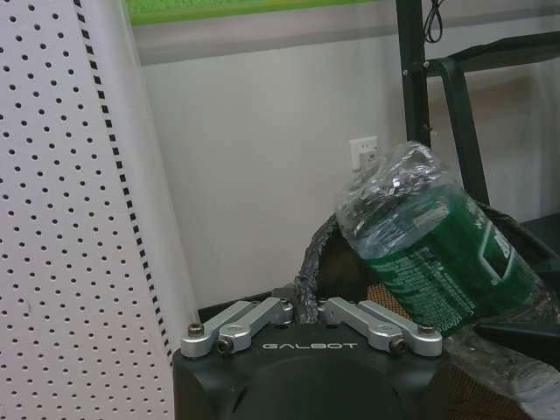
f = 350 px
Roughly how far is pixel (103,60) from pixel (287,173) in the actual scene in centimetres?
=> 60.8 cm
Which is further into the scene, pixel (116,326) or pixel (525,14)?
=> Pixel (525,14)
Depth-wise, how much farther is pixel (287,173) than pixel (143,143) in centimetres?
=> 53.5 cm
